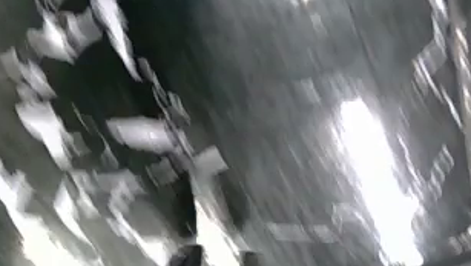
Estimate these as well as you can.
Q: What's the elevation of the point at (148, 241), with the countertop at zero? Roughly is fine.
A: 0 cm
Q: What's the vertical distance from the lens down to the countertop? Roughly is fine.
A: 11 cm
